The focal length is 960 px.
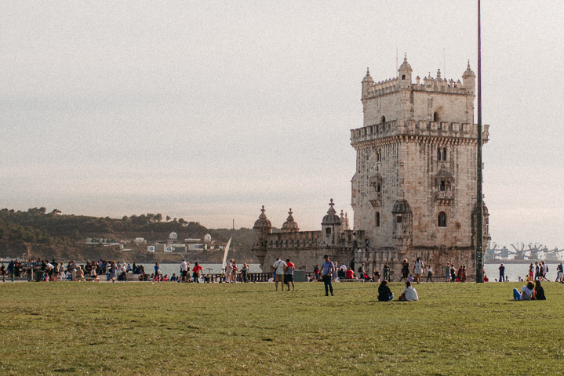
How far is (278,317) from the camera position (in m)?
25.1

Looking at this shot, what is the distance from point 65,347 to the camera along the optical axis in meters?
19.4

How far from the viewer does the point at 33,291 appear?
129ft

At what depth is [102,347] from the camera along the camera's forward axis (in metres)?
19.4

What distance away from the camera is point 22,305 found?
29.4 metres

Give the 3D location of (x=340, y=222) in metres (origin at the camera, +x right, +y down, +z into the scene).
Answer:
(4.66, 2.69, 76.40)

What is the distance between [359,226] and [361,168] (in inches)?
182

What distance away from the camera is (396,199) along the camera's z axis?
7090cm

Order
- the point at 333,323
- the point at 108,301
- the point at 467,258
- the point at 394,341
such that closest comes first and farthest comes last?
the point at 394,341 → the point at 333,323 → the point at 108,301 → the point at 467,258

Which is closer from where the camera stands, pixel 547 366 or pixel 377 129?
pixel 547 366

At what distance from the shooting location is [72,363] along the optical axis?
17.4m

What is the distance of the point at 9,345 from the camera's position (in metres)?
19.7

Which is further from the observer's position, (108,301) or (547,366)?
(108,301)

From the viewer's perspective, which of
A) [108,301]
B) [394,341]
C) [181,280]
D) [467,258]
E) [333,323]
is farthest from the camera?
[467,258]

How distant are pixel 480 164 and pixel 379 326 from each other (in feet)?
85.4

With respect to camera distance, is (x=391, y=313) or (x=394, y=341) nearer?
(x=394, y=341)

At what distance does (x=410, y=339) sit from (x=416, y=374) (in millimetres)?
4171

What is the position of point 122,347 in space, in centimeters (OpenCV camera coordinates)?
(-320, 320, 1935)

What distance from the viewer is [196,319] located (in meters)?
24.7

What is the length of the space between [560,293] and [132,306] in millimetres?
16090

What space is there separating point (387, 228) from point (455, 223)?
505 cm

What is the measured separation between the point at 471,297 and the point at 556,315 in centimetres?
777

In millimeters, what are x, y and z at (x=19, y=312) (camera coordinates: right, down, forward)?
(-7365, 3484, 26906)
